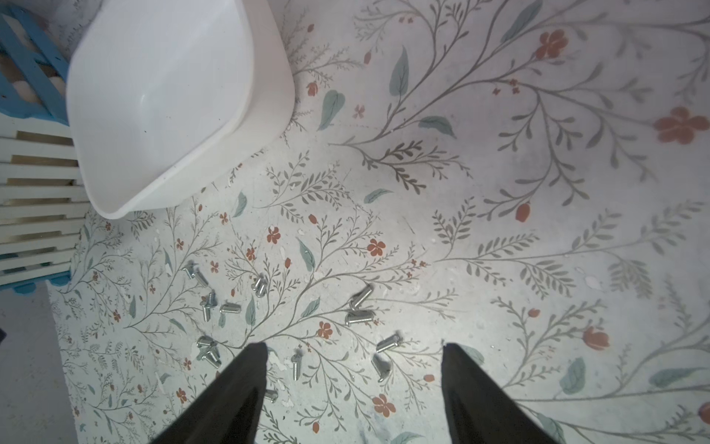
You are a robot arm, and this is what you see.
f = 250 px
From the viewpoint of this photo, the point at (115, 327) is 38 cm away.
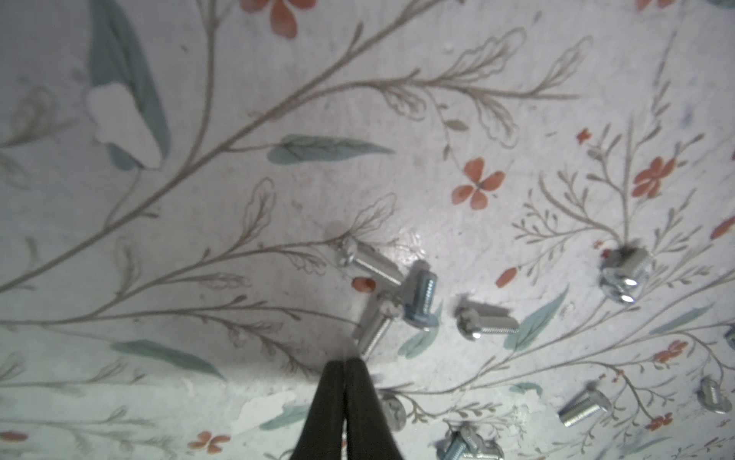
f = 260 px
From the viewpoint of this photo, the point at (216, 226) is 6 cm away.
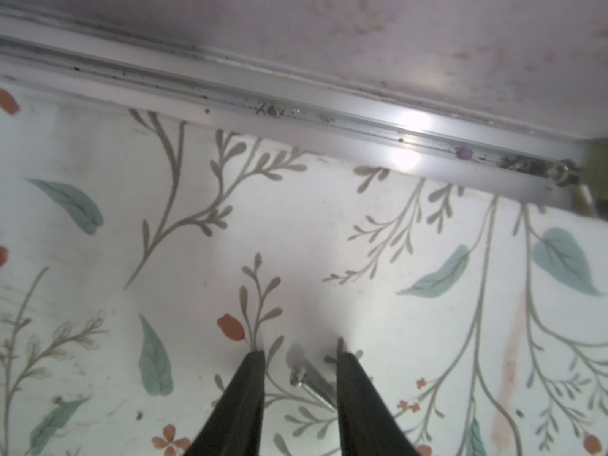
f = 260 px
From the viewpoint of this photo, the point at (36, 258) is 9 cm away.
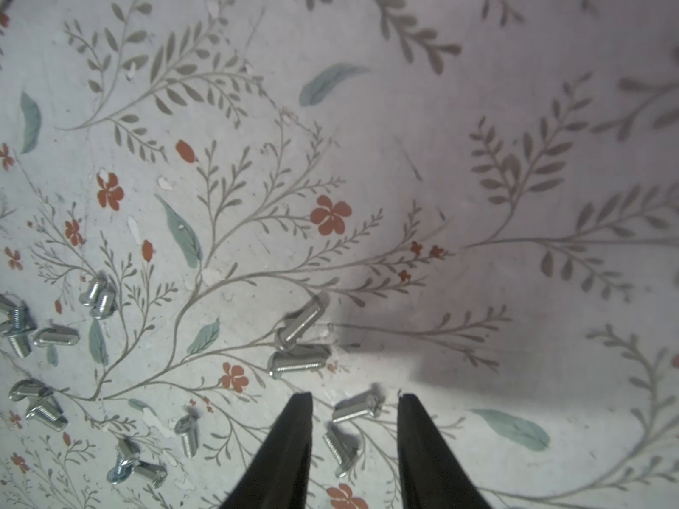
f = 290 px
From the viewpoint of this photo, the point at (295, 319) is 11 cm away.
